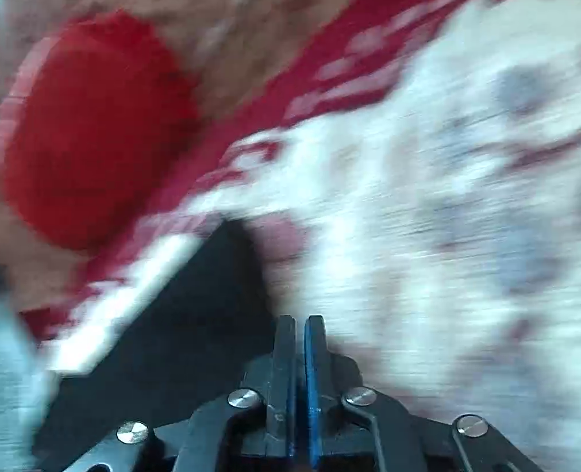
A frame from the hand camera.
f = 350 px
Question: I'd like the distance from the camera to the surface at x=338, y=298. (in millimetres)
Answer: 143mm

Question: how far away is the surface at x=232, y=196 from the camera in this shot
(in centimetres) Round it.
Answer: 23cm

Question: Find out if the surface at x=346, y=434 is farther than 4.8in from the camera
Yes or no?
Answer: no

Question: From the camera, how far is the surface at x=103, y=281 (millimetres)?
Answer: 390mm

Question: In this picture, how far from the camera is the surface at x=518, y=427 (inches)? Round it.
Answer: 3in

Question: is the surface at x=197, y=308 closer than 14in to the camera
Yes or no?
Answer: yes

